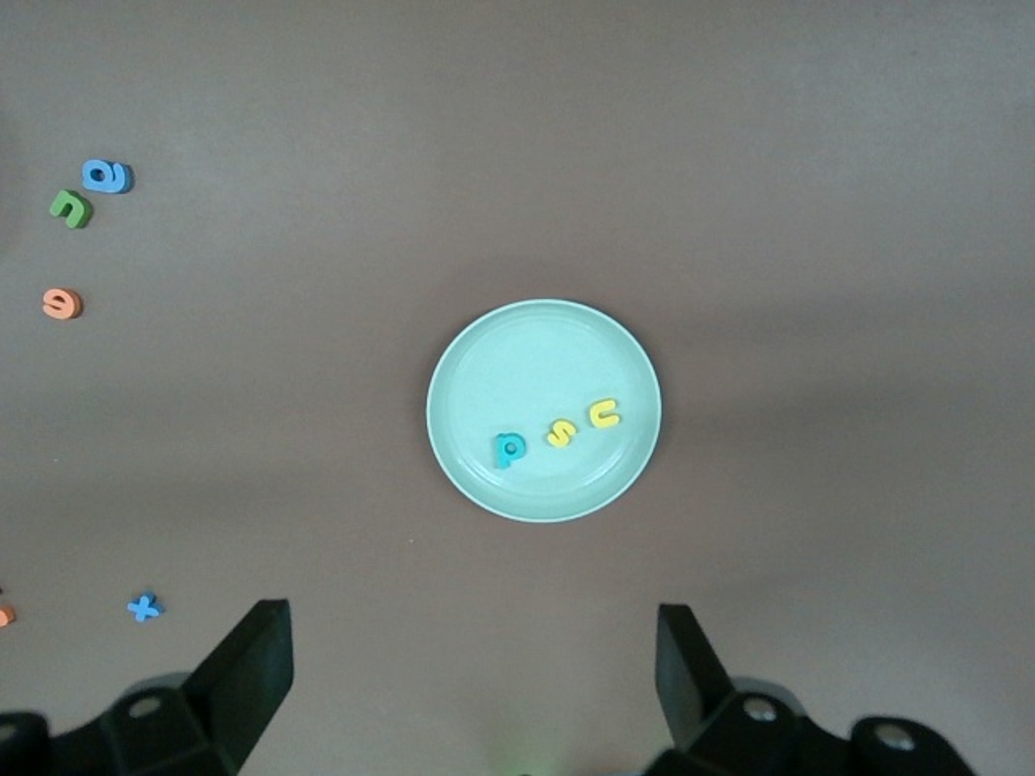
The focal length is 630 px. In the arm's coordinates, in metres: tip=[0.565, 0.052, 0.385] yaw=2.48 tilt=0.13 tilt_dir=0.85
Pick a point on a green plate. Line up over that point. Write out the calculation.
Green plate: pixel (534, 359)
Spot straight below the gripper: (507, 352)
Gap right in the picture: about 0.023 m
Gap up in the picture: about -0.006 m
Picture right, in the arm's axes = (cos(yaw), sin(yaw)) = (cos(2.48), sin(2.48)) = (-0.789, 0.614)
Picture up, in the arm's axes = (-sin(yaw), cos(yaw)) = (-0.614, -0.789)
Move = gap right * picture right + gap up * picture up = 0.023 * (-0.789, 0.614) + (-0.006) * (-0.614, -0.789) = (-0.014, 0.019) m
Target = tip + move = (0.565, 0.052) + (-0.014, 0.019) = (0.551, 0.071) m
Distance to move = sqrt((-0.014)^2 + 0.019^2) = 0.024 m
Lined up before the move (within 0.02 m)? 0.024 >= 0.02, so no
